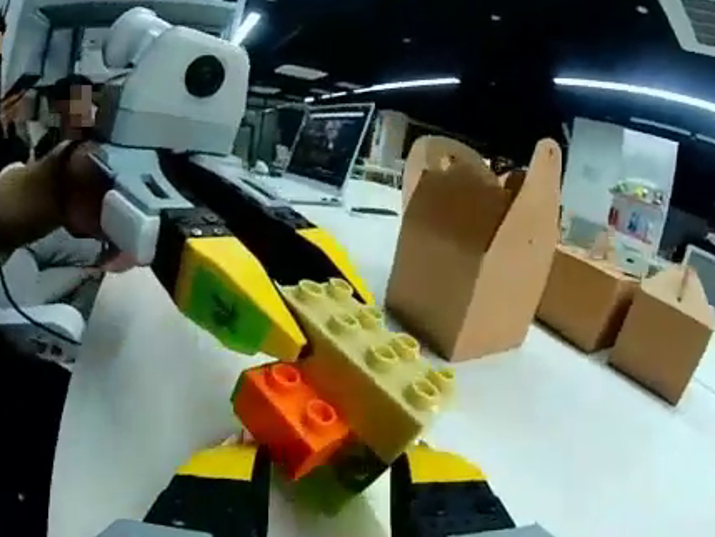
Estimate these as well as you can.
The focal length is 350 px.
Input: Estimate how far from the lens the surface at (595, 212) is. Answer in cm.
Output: 421.6 centimetres
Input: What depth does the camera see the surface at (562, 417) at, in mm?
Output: 199 millimetres
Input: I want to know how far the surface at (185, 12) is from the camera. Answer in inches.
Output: 67.2 inches
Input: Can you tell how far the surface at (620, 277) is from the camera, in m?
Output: 0.281 metres
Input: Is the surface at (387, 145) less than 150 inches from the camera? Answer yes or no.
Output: no
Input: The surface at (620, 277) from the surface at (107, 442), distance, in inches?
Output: 16.5 inches
